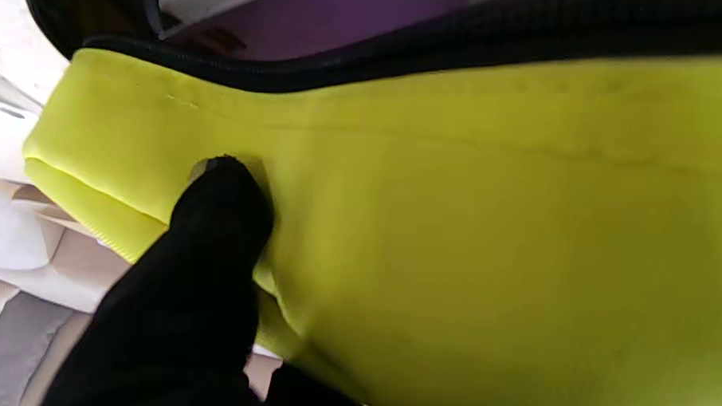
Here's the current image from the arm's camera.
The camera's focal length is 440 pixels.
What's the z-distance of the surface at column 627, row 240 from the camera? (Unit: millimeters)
74 mm.
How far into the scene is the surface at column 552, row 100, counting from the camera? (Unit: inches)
3.2 in.
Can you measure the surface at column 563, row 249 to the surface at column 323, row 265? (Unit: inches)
1.8 in.
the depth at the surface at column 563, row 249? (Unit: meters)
0.077 m.
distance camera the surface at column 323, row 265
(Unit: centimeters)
9.6 cm.
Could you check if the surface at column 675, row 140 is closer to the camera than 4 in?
Yes.
